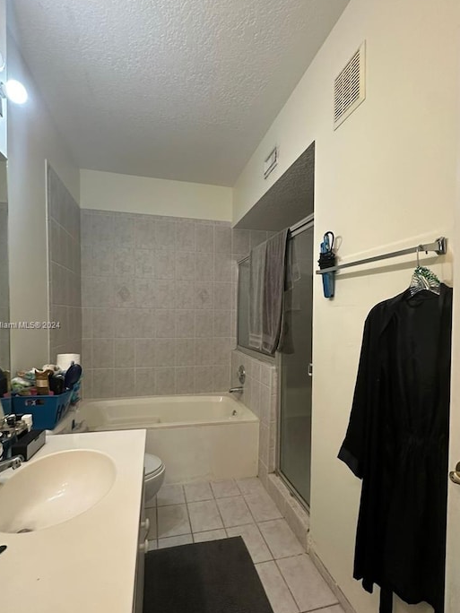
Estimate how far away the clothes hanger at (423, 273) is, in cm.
91.7
